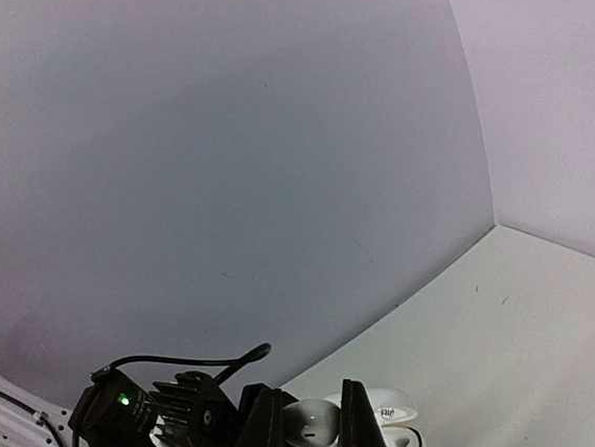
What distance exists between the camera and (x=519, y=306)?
1.695ft

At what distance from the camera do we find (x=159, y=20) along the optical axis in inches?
14.82

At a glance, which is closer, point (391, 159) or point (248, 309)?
point (248, 309)

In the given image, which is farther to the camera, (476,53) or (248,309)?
(476,53)

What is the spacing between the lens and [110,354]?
45.1 centimetres

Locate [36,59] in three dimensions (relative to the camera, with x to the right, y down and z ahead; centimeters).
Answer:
(-31.7, -19.7, 32.4)

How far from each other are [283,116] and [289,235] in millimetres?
171

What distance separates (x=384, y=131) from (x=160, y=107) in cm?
34.3

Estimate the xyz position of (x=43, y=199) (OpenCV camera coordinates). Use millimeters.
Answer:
(-315, -29, 369)

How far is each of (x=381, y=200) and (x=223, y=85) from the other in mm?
313

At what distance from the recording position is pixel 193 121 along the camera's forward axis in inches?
16.97

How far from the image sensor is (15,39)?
0.30m

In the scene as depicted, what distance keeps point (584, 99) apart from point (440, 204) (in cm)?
33.5

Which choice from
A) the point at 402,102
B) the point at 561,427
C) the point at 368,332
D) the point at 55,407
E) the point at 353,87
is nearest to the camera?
the point at 55,407

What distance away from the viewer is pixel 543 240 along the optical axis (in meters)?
0.62

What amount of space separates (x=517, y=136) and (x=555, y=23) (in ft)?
0.79

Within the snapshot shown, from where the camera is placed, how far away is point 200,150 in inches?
17.45

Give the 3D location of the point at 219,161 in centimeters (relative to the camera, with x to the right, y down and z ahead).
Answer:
(-10.2, -8.0, 45.8)

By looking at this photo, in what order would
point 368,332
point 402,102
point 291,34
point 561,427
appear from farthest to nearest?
1. point 368,332
2. point 402,102
3. point 291,34
4. point 561,427

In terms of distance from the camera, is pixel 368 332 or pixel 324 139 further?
pixel 368 332

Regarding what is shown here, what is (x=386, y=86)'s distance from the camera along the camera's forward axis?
1.765ft

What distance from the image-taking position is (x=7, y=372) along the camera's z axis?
1.252ft

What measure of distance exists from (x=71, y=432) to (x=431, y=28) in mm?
770
